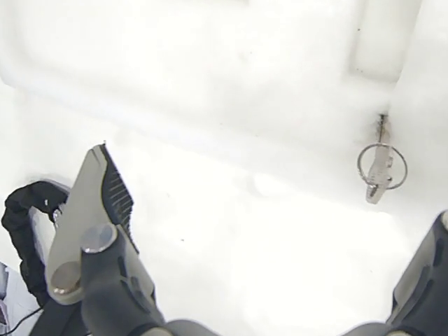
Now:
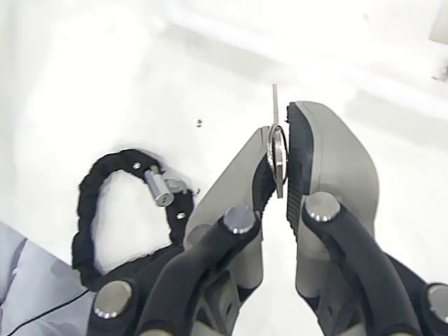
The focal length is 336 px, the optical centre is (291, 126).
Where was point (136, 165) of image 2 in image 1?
[45, 202]
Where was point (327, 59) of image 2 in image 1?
[201, 103]
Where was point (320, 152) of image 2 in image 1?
moved
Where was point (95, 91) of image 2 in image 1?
out of view
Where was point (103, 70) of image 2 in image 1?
out of view
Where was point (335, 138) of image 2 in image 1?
moved
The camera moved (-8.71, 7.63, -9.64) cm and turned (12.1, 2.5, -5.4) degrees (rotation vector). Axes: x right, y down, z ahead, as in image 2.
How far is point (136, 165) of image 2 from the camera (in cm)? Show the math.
Same point in image 1: (45, 202)
Lens distortion: too large to triangulate
Estimated depth ≈ 39.2 cm
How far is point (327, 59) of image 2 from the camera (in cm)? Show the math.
Same point in image 1: (201, 103)
Lens distortion: small
Without the rotation = (201, 103) rotated by (-12.1, -2.5, 5.4) degrees = (184, 165)
Shift in x = 184 - 327 = -143 px
Pixels from centre = 184 - 291 = -107 px
Depth = (focal length × move right - pixels from centre × move ahead) / shift = (336 × (-8.71) - (-107) × (-9.64)) / (-143) = (-2926.56 - 1031.48) / (-143) = -3958.04 / (-143) = 27.7 cm
